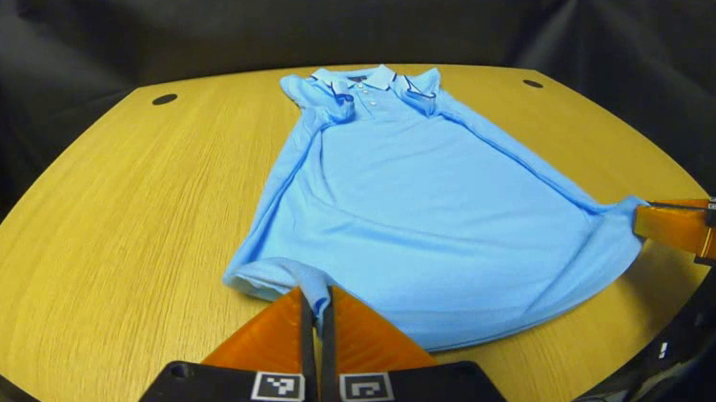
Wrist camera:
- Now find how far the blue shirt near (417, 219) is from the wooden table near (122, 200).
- about 29.7 cm
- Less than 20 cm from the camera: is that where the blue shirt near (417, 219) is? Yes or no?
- no
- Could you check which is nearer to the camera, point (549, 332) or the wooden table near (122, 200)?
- point (549, 332)
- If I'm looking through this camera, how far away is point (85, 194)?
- about 25.0 cm
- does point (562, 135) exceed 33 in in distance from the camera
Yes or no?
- no
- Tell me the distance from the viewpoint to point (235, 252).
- about 22.2 cm
